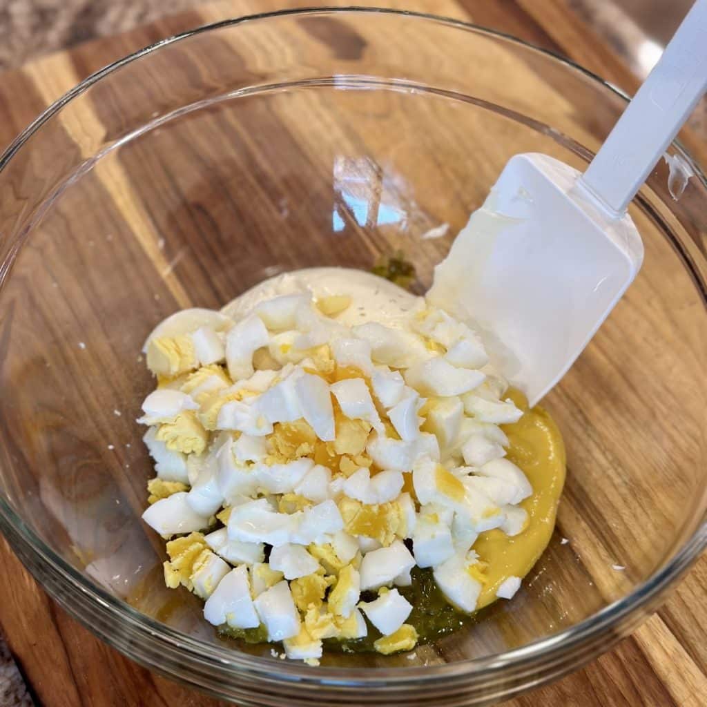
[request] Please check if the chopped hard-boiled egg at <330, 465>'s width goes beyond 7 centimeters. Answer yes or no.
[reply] Yes
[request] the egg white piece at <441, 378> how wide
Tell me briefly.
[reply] Just about 1.1 centimeters.
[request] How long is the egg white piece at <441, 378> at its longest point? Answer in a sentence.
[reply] That's around 2.3 centimeters.
